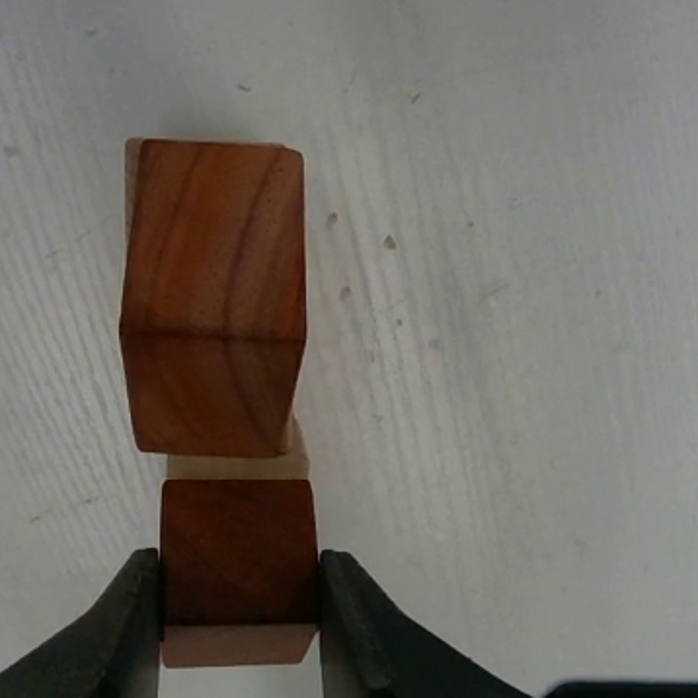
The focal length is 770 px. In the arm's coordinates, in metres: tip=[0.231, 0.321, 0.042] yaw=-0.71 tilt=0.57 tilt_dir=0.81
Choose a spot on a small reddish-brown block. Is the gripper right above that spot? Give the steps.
Small reddish-brown block: pixel (236, 537)
Where the gripper would land: (248, 545)
Gap right in the image ≈ -0.002 m
Gap up in the image ≈ 0.001 m
Image right, in the arm's axes = (cos(yaw), sin(yaw)) = (cos(-0.71), sin(-0.71)) = (0.758, -0.652)
Image up, in the arm's axes = (-sin(yaw), cos(yaw)) = (0.652, 0.758)
Move = gap right · image right + gap up · image up = -0.002 · (0.758, -0.652) + 0.001 · (0.652, 0.758) = (-0.001, 0.002) m
Target = tip + move = (0.231, 0.321) + (-0.001, 0.002) = (0.230, 0.323) m
Distance to move = √((-0.001)² + 0.002²) = 0.002 m
Lined up (within 0.02 m)? 0.002 < 0.02, so yes
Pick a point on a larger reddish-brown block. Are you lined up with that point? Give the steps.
Larger reddish-brown block: pixel (211, 328)
Where the gripper would land: (248, 545)
Gap right in the image ≈ -0.005 m
Gap up in the image ≈ 0.043 m
Image right, in the arm's axes = (cos(yaw), sin(yaw)) = (cos(-0.71), sin(-0.71)) = (0.758, -0.652)
Image up, in the arm's axes = (-sin(yaw), cos(yaw)) = (0.652, 0.758)
Move = gap right · image right + gap up · image up = -0.005 · (0.758, -0.652) + 0.043 · (0.652, 0.758) = (0.024, 0.036) m
Target = tip + move = (0.231, 0.321) + (0.024, 0.036) = (0.255, 0.357) m
Distance to move = √(0.024² + 0.036²) = 0.043 m
Lined up (within 0.02 m)? 0.043 ≥ 0.02, so no
